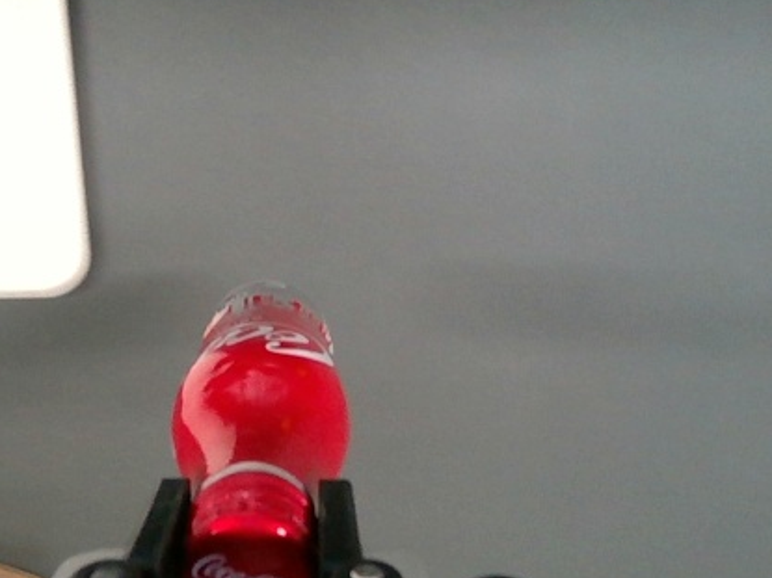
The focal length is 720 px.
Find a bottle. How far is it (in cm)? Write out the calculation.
Position in the image: (263, 426)
Edge pixels: (177, 460), (343, 460)
Apparent size = 343 - 177 = 166 px
True size ≈ 4.1 cm
Distance from the camera = focal length × true size / apparent size = 720 × 4.1 / 166 = 17.8 cm
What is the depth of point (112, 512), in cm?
57.9
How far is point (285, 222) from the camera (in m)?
0.521
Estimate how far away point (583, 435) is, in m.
0.577
